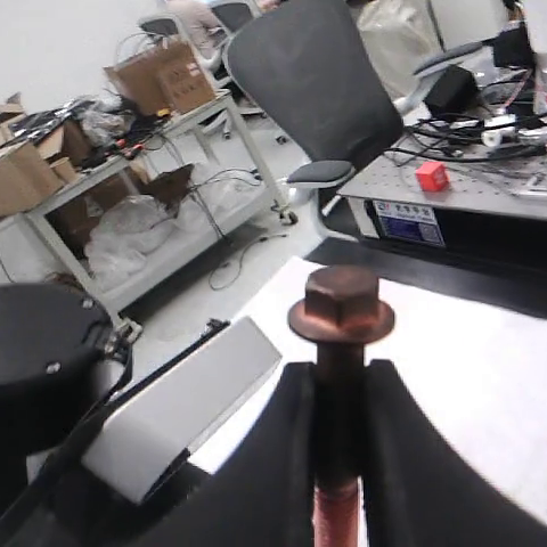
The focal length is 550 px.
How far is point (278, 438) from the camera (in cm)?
9.0
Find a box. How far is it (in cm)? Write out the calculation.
Pixel: (13, 179)
Opposite edges: (0, 149), (27, 209)
Apparent span = √((27 - 0)² + (209 - 149)²) = 66 px
True span ≈ 27.8 cm
Depth = focal length · true span / apparent span = 550 · 27.8 / 66 = 231.7 cm
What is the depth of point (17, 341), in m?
0.205
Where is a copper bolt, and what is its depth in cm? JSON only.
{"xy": [342, 316], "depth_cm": 10.0}
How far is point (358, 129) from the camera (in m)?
1.773
